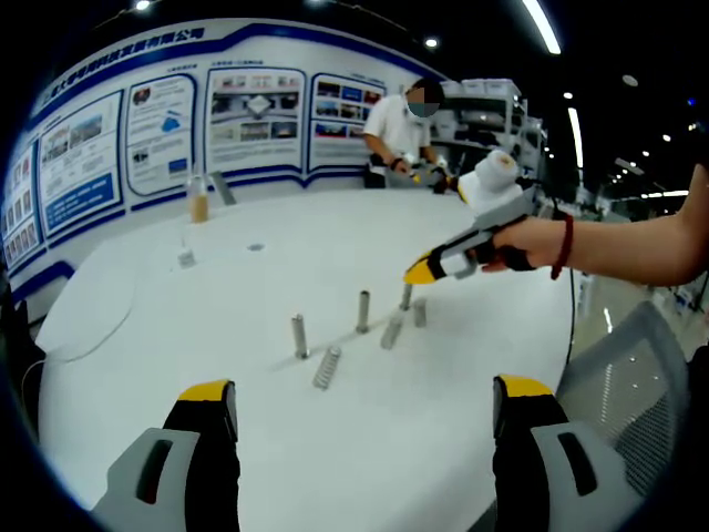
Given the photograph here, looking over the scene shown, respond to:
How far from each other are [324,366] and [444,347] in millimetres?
150

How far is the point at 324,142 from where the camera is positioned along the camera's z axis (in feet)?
7.08

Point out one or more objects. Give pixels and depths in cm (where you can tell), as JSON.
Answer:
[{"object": "chair", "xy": [626, 367]}, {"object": "table", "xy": [321, 244], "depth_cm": 54.4}, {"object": "pins", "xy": [362, 311], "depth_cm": 27.9}]

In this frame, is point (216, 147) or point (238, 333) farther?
point (216, 147)

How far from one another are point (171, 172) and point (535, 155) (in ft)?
14.20

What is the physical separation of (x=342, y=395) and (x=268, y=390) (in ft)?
0.25

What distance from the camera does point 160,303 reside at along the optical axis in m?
0.29

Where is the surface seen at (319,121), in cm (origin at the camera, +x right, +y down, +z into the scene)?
(-41.2, -152.3, 200.5)

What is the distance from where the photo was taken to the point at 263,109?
1.63 m

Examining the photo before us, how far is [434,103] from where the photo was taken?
1152 millimetres

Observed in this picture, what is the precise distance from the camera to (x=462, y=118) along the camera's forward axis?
2.86 m

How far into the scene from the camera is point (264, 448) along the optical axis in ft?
0.48

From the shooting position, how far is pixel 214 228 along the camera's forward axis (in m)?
0.63

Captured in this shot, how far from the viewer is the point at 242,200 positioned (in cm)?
195.6

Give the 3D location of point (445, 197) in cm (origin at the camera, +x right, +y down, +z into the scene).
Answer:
(54.1, -46.8, 136.6)

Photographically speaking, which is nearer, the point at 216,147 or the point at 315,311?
the point at 315,311

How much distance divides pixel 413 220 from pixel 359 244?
1.065 feet

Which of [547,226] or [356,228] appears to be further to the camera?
[356,228]
